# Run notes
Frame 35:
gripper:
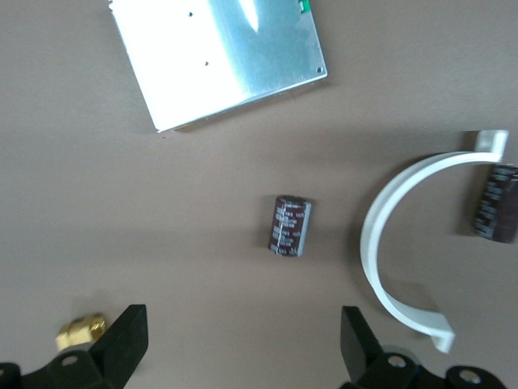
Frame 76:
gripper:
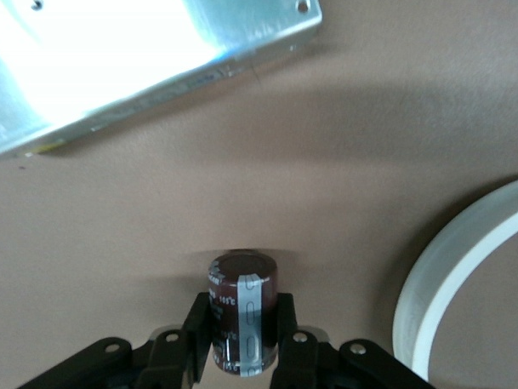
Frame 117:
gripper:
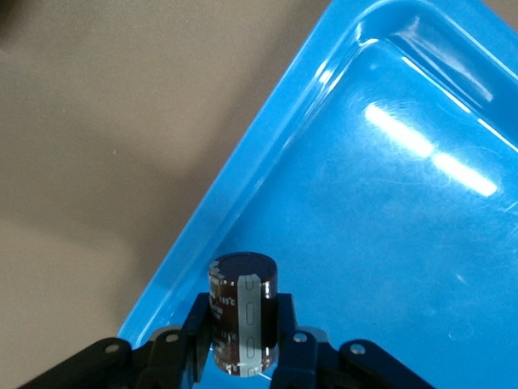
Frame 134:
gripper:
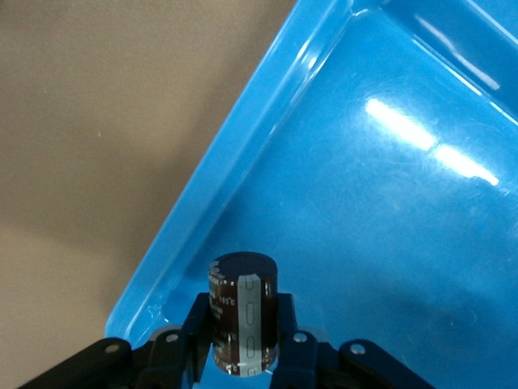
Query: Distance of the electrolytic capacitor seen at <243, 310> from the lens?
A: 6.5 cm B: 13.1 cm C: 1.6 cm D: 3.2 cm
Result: B
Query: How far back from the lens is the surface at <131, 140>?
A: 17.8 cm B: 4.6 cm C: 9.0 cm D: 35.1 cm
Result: A
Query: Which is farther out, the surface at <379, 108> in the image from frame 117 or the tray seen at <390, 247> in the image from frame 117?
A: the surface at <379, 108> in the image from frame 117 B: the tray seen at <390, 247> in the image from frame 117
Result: B
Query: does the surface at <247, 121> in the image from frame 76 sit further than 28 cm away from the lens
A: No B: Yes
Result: A
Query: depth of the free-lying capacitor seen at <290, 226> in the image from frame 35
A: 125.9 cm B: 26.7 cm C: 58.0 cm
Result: B
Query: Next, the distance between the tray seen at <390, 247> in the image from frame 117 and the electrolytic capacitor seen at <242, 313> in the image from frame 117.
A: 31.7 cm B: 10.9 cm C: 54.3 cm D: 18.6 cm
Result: B
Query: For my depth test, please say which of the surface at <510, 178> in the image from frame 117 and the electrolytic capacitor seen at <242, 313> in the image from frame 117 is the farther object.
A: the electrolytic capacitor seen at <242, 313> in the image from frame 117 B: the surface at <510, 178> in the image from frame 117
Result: B
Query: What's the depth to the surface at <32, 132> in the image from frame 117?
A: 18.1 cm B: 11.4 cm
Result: A
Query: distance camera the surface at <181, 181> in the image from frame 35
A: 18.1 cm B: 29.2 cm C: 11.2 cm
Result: B
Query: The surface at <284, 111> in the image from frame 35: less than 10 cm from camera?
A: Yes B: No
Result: B
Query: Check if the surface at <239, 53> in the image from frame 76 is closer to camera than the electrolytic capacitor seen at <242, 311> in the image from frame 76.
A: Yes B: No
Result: A
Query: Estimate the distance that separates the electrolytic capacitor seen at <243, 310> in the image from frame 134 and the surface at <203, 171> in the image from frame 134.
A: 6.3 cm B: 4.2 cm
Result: A
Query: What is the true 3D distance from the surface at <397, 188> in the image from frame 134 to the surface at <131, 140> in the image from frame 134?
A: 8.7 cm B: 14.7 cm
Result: B
